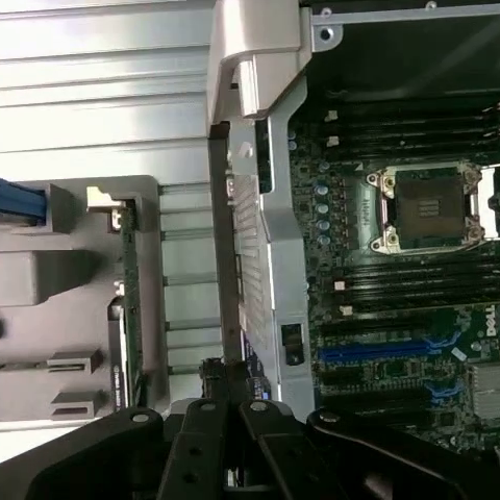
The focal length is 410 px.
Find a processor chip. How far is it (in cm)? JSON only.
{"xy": [428, 203], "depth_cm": 34.1}
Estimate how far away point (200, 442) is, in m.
0.088
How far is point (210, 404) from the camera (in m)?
0.109
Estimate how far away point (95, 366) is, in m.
0.345
